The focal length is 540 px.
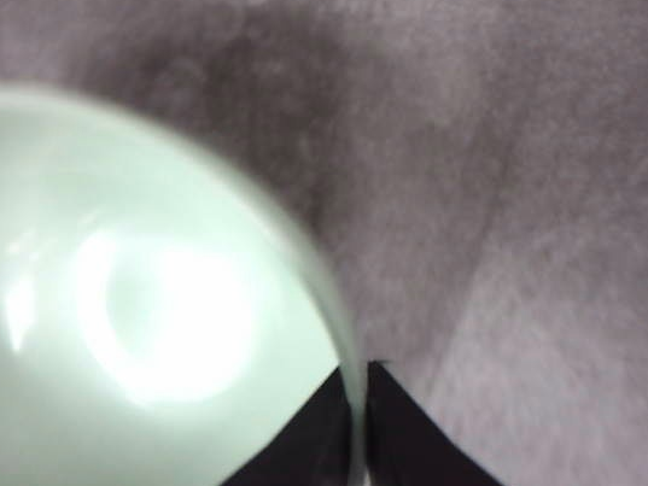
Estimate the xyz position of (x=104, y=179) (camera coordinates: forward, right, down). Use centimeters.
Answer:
(14.0, -5.4, -1.6)

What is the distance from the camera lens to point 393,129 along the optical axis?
15.5cm

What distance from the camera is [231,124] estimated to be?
166 millimetres

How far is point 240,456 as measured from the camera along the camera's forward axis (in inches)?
5.70

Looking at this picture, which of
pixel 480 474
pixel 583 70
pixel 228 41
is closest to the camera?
pixel 480 474

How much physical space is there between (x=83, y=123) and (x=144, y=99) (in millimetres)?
43

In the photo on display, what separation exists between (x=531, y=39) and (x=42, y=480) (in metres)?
0.173

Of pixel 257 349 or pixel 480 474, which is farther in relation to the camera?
pixel 257 349

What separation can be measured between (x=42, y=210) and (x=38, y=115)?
2.6cm

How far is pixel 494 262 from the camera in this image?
154mm

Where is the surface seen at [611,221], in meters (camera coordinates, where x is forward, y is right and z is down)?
(0.145, 0.078, -0.006)

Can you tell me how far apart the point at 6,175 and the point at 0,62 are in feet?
0.218

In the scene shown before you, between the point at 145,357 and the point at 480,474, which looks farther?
the point at 145,357

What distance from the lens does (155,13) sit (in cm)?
16.7

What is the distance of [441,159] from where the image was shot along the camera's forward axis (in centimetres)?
15.3

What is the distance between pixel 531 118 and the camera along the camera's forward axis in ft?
0.481

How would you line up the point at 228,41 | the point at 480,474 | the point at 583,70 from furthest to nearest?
the point at 228,41 > the point at 583,70 > the point at 480,474

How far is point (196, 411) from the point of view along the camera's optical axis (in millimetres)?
155

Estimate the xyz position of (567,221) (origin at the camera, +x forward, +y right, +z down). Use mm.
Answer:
(148, 67, -6)

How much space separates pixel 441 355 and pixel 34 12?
0.163 metres

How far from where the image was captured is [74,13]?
172 mm
